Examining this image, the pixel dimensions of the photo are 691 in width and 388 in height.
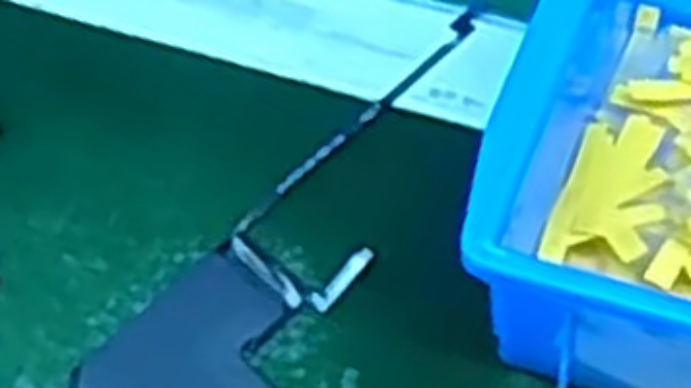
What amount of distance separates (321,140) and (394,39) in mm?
46

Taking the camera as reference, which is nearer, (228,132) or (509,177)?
(509,177)

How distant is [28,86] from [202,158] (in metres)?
0.062

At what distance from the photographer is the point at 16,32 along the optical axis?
1.465 ft

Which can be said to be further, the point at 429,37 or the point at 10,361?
the point at 429,37

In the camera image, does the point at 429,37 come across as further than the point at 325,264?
Yes

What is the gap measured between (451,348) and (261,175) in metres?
0.078

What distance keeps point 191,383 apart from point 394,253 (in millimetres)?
66

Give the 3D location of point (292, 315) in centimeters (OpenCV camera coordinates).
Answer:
(-1.4, 3.3, 38.8)

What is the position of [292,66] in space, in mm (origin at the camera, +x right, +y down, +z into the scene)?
(-16, -38, 430)

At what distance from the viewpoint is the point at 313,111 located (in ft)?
1.382

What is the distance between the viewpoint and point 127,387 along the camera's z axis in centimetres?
38.0

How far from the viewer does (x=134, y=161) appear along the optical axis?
421 mm

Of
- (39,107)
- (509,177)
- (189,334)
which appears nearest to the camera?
(509,177)

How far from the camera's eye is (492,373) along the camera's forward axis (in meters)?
0.374

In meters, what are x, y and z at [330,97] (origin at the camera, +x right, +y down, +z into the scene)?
(-0.004, -0.028, 0.425)

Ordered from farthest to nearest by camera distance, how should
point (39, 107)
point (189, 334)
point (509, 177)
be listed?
point (39, 107) > point (189, 334) > point (509, 177)

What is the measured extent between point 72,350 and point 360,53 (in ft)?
0.411

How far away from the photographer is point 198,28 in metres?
0.442

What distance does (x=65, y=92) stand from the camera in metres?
0.435

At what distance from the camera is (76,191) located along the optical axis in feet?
1.369

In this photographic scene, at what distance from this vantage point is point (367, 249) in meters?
0.392
